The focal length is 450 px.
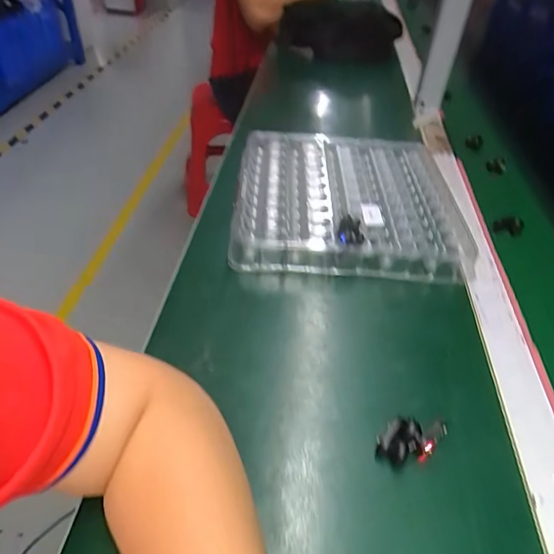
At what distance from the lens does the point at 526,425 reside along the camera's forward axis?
0.351 metres

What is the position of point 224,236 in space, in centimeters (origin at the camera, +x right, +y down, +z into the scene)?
(-5.7, -4.4, 50.0)

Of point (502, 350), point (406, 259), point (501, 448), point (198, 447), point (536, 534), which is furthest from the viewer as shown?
point (406, 259)

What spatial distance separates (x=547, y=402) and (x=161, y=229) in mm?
2001

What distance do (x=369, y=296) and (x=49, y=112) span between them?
5.781 ft

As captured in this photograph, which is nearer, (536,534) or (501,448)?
(536,534)

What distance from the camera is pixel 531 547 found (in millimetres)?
290

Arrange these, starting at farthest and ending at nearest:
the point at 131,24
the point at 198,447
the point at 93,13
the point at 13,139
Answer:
the point at 131,24 > the point at 93,13 > the point at 13,139 > the point at 198,447

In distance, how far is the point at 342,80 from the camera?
1.284 meters

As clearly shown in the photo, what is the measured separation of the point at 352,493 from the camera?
31.3cm

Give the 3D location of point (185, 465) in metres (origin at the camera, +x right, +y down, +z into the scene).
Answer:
(-0.049, 0.100, 0.241)

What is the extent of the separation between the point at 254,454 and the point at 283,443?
0.023 meters

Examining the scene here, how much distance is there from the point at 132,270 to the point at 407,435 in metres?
2.034

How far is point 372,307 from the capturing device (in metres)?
0.455

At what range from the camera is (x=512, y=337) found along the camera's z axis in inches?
16.59

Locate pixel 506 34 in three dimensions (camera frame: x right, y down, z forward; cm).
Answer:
(42.0, -44.4, 83.0)

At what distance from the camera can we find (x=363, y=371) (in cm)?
38.3

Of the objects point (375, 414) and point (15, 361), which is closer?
point (15, 361)

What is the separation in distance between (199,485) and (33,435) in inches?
3.38

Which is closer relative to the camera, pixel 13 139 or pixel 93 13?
pixel 13 139

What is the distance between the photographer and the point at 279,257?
0.464m

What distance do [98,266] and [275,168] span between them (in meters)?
1.821

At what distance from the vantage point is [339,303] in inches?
18.17
